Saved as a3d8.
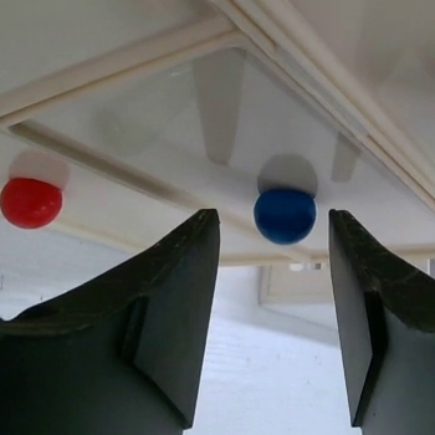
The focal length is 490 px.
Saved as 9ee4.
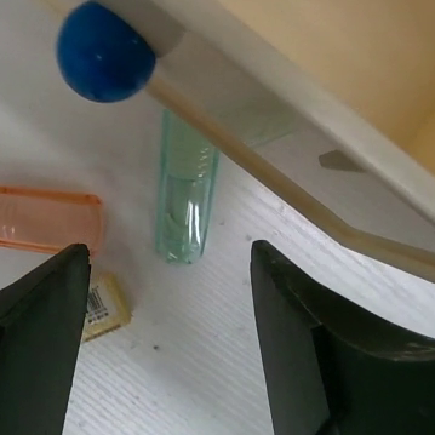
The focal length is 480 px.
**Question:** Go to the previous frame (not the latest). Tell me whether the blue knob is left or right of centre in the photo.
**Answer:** Right.

